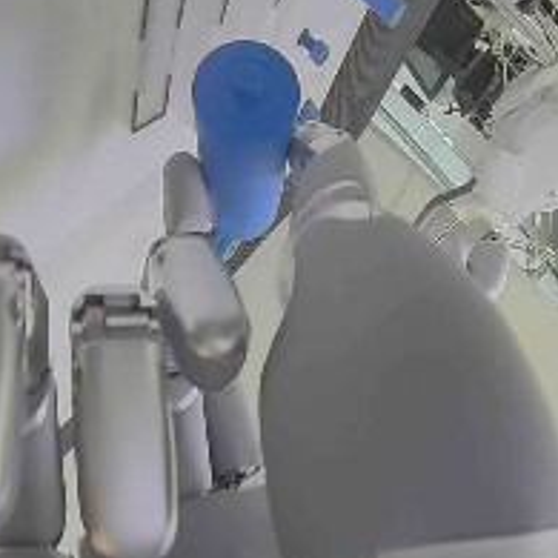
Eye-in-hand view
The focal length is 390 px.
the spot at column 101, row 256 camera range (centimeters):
20.6
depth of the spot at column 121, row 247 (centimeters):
22.1
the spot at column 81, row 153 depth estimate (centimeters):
14.1
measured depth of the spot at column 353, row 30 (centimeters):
31.4
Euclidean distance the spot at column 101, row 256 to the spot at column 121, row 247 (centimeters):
1.7
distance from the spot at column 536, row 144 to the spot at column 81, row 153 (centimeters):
35.4
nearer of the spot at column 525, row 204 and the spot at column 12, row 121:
spot at column 12, row 121
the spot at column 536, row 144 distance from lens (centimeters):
29.5
